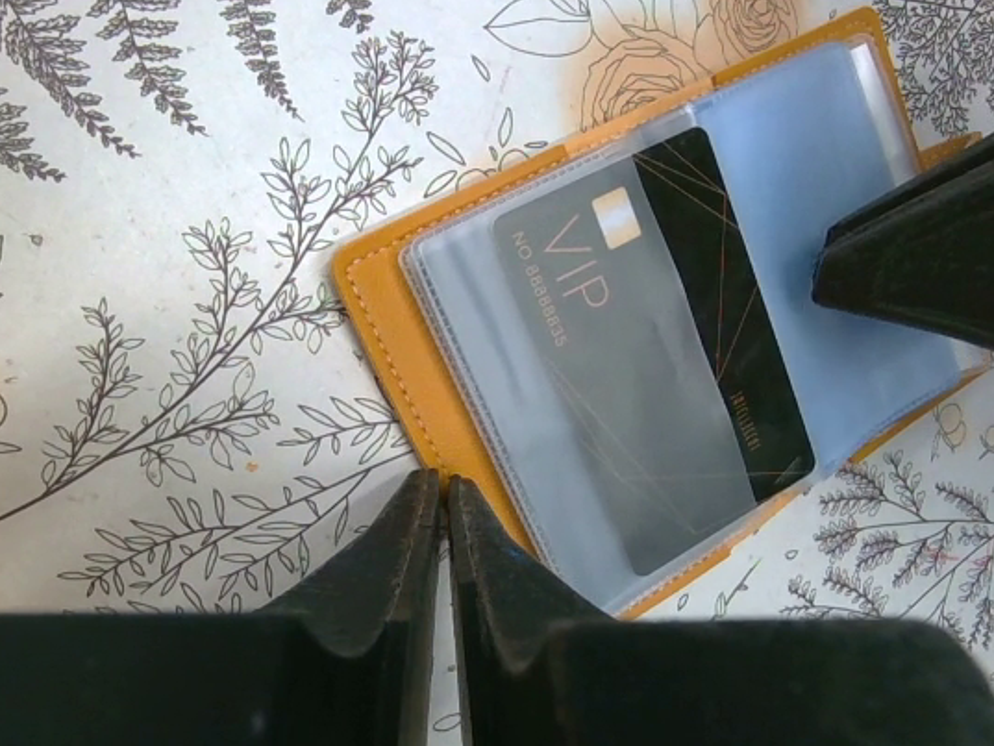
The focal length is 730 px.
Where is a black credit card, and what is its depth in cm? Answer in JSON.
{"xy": [626, 263], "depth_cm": 15.6}
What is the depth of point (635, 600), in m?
0.165
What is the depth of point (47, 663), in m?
0.032
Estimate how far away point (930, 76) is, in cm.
19.8
